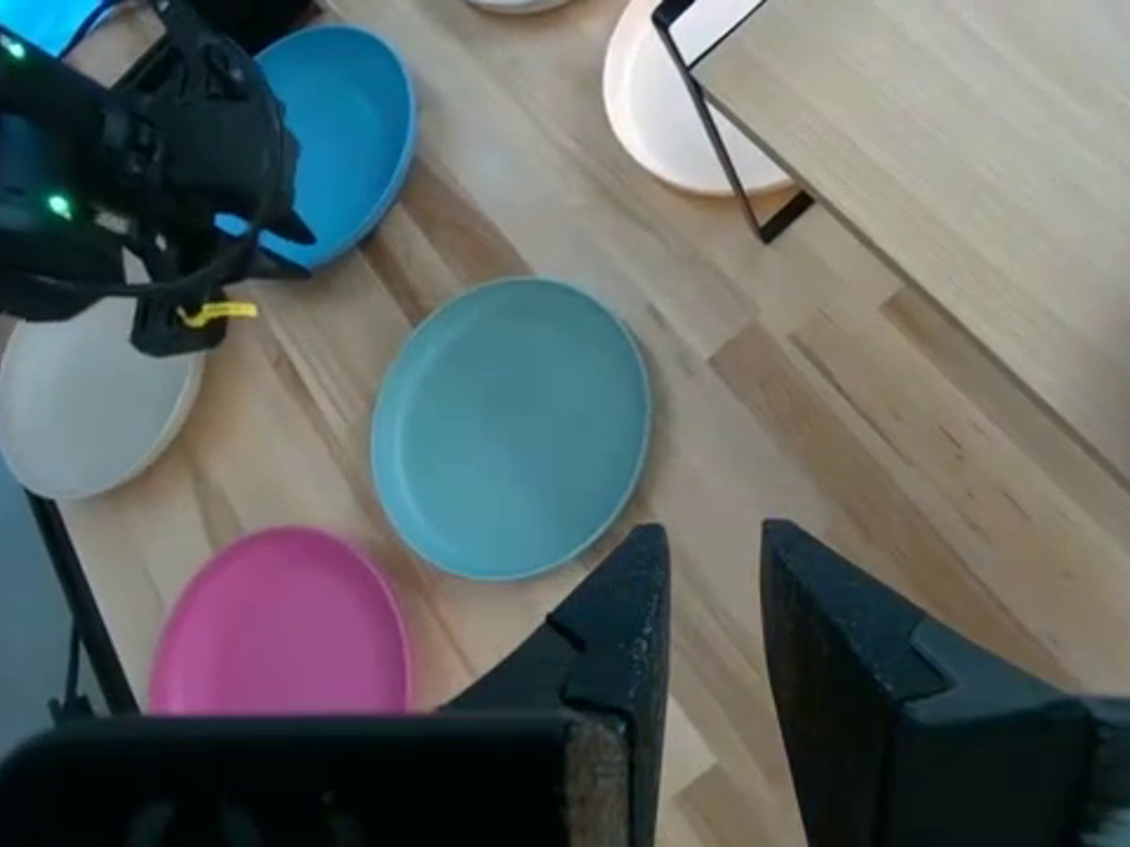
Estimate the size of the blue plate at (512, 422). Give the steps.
Actual size ≈ 18.6 cm
Opposite edges: (512, 281), (512, 577)
Apparent size = 577 − 281 = 296 px
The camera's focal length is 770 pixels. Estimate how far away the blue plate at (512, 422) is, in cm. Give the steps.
Depth = focal length × actual size / apparent size = 770 × 18.6 / 296 = 48.4 cm
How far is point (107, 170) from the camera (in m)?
0.366
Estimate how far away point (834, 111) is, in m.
0.301
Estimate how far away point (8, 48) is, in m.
0.321
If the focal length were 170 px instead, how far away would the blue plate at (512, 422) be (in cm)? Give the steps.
Depth = focal length × actual size / apparent size = 170 × 18.6 / 296 = 10.7 cm
